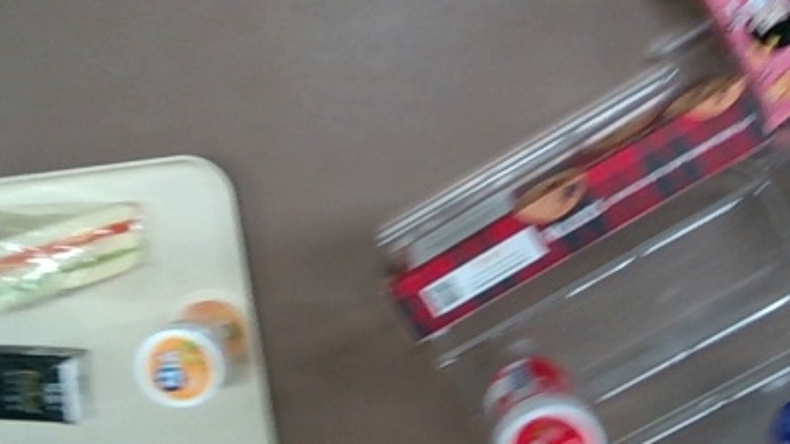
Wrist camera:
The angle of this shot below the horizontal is 81 deg.
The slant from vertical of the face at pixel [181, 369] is 89 deg.
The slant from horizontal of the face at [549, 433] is 4 deg.
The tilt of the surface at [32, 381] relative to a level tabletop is 3 deg.
